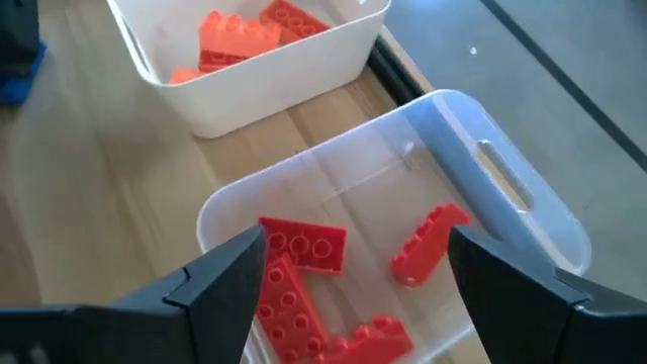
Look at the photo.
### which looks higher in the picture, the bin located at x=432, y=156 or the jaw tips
the bin located at x=432, y=156

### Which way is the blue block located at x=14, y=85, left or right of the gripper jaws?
left

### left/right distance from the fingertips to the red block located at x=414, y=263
right by 4.8 centimetres

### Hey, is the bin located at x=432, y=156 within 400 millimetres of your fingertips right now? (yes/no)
yes

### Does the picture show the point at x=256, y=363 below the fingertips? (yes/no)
yes

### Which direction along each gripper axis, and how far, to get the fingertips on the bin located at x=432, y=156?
right by 8.1 centimetres, then down by 2.5 centimetres, then forward by 18.8 centimetres

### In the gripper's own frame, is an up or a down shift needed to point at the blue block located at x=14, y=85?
up

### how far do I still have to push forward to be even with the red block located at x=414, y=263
9.6 centimetres

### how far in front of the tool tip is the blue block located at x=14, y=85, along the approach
19.3 centimetres

